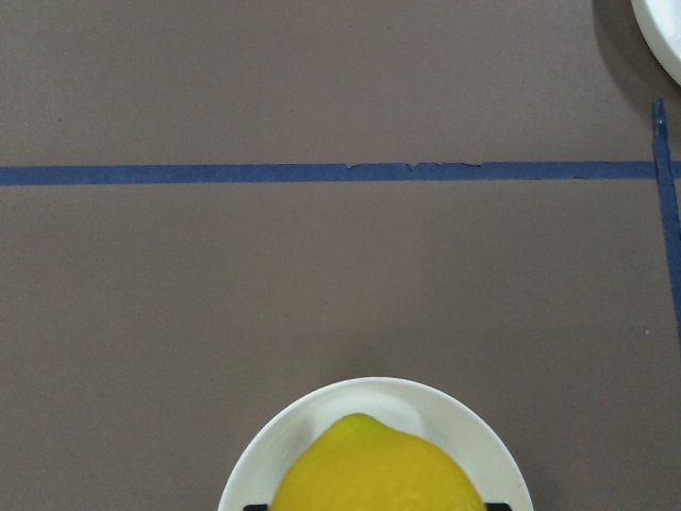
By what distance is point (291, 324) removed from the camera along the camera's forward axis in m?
0.24

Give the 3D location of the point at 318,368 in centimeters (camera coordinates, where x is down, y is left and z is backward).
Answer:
(5.4, 1.1, -23.8)

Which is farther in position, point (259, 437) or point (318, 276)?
point (318, 276)

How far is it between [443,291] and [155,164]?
15.9 cm

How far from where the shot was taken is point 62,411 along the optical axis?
0.23 m

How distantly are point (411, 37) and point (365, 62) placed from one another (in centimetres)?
2.9

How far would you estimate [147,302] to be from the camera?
241 millimetres

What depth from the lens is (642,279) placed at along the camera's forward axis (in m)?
0.25

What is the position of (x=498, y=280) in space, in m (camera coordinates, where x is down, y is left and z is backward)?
(0.011, -0.079, -0.247)

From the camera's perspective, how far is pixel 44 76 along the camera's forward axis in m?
0.26

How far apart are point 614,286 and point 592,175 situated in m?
0.06

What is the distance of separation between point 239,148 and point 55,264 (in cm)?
10.7

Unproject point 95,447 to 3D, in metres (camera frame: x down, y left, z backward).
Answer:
(0.088, 0.114, -0.229)

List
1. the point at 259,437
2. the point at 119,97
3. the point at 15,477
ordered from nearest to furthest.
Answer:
the point at 259,437
the point at 15,477
the point at 119,97

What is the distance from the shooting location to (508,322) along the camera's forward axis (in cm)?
24.4

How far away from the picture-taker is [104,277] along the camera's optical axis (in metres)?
0.24

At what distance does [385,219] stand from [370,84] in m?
0.07

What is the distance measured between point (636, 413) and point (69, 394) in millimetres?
272

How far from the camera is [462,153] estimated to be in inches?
10.13

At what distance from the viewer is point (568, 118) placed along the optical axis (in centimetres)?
26.2

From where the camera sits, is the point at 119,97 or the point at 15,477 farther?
the point at 119,97

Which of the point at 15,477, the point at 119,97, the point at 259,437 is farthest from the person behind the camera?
the point at 119,97

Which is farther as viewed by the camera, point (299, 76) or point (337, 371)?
point (299, 76)
